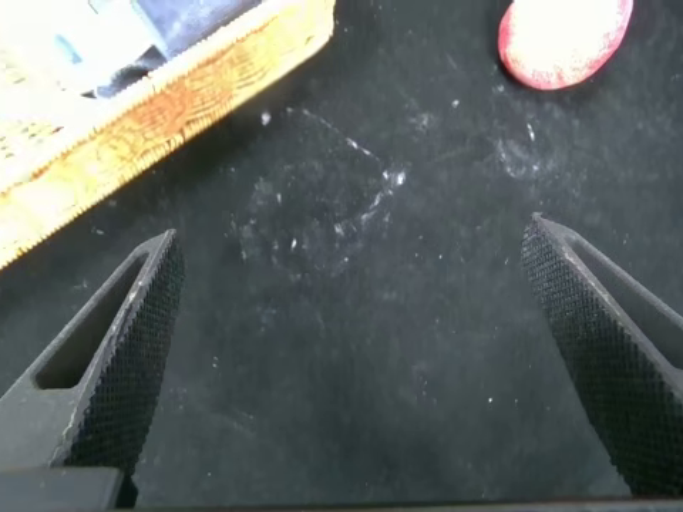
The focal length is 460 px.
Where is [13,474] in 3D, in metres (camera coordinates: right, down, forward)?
(-0.044, 0.029, 0.058)

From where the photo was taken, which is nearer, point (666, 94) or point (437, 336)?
point (437, 336)

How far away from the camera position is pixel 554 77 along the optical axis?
0.972 feet

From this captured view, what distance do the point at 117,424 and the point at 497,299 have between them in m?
0.246

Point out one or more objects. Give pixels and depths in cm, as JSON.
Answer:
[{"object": "red-pink peach", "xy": [564, 40], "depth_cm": 27.7}]

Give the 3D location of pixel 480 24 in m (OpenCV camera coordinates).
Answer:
(0.097, -0.162, 0.326)

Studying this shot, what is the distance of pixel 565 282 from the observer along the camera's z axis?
4.08 inches

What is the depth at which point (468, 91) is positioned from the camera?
31.3 centimetres

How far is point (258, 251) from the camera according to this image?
0.858 feet

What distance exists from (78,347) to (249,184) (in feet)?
0.646

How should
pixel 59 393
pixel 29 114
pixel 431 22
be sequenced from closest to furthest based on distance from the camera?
pixel 59 393, pixel 29 114, pixel 431 22

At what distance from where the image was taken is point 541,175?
0.310 metres

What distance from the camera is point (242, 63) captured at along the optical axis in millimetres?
243

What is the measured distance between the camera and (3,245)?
218 millimetres

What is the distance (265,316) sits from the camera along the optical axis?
25.5cm

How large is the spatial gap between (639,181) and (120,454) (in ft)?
1.170

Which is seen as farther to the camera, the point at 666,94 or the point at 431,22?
the point at 666,94

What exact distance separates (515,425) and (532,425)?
0.011m
